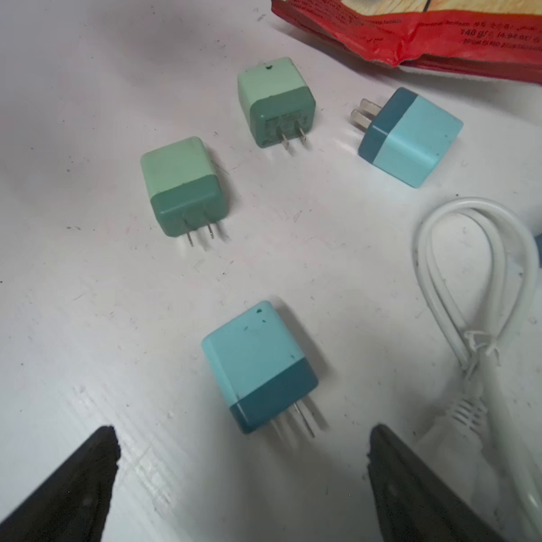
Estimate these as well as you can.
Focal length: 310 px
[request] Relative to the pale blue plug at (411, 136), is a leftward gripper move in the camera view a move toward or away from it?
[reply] away from
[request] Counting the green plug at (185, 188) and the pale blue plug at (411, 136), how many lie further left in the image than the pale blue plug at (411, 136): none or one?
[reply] one
